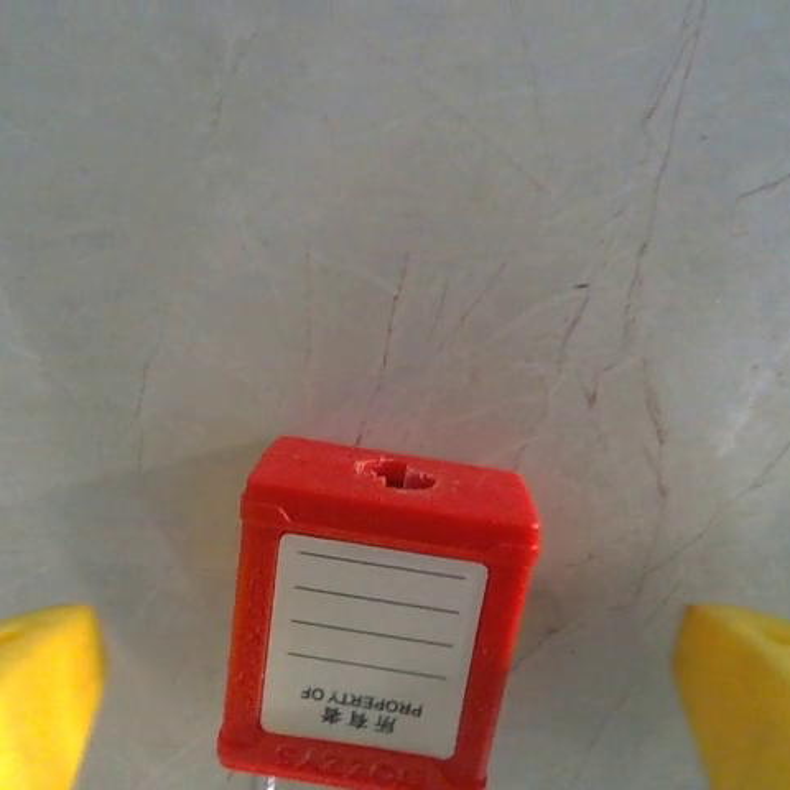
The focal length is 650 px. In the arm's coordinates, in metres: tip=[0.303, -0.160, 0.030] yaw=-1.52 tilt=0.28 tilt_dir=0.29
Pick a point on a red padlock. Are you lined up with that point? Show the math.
Red padlock: at (381, 634)
Spot straight below the gripper: (389, 641)
Gap right in the image ~ -0.001 m
Gap up in the image ~ 0.006 m
Image right, in the arm's axes = (cos(yaw), sin(yaw)) = (cos(-1.52), sin(-1.52)) = (0.051, -0.999)
Image up, in the arm's axes = (-sin(yaw), cos(yaw)) = (0.999, 0.051)
Move = gap right * image right + gap up * image up = -0.001 * (0.051, -0.999) + 0.006 * (0.999, 0.051) = (0.006, 0.001) m
Goal = tip + move = (0.303, -0.160) + (0.006, 0.001) = (0.309, -0.159) m
Length of the move = sqrt(0.006**2 + 0.001**2) = 0.006 m
Lined up (within 0.02 m)? 0.006 < 0.02, so yes
